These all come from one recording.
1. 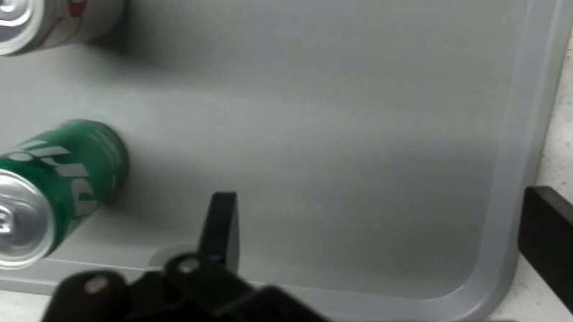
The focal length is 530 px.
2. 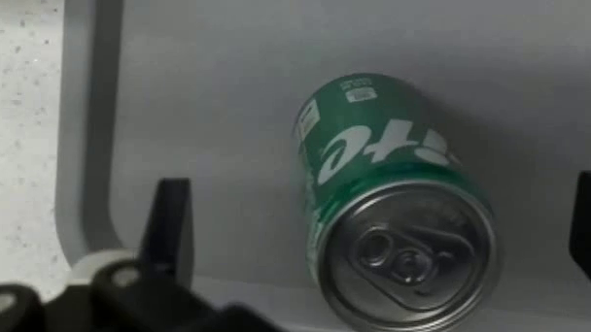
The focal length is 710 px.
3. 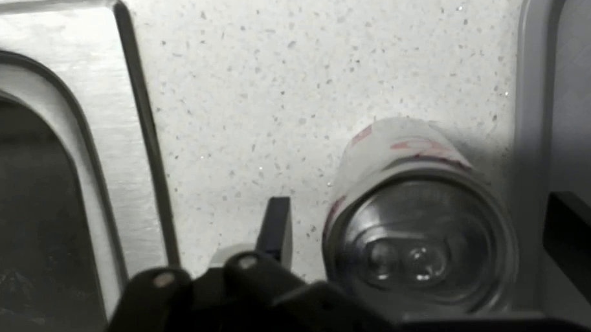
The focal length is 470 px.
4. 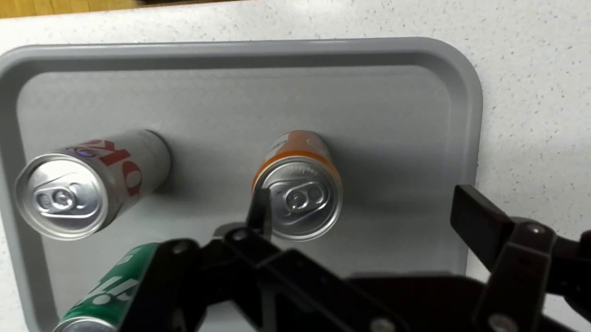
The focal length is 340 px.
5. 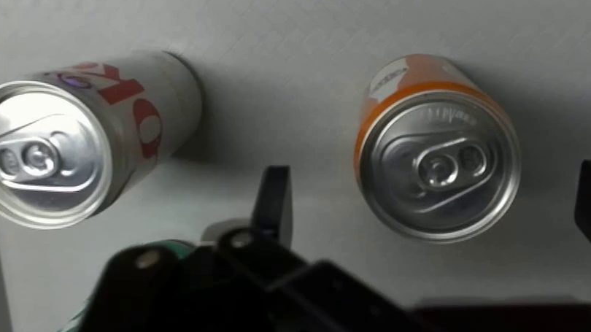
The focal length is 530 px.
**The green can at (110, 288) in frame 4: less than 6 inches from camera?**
nope

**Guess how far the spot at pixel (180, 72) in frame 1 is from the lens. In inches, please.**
about 13.2 inches

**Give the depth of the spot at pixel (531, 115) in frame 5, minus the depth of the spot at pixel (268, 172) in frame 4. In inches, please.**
2.7 inches

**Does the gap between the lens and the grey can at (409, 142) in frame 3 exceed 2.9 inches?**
yep

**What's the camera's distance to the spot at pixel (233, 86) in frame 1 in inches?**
about 13.3 inches

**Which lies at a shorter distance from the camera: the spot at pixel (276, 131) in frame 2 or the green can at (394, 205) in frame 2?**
the green can at (394, 205) in frame 2

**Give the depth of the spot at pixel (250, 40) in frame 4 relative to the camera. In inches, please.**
about 11.0 inches

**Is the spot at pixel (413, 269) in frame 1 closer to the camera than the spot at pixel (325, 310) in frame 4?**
nope

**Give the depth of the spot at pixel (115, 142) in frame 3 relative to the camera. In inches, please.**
about 9.8 inches

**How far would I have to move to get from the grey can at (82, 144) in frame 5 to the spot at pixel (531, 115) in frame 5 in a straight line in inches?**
about 8.2 inches

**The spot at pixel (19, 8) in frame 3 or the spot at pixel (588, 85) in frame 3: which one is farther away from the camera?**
the spot at pixel (19, 8) in frame 3

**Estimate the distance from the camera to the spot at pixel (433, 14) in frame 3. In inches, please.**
about 8.3 inches

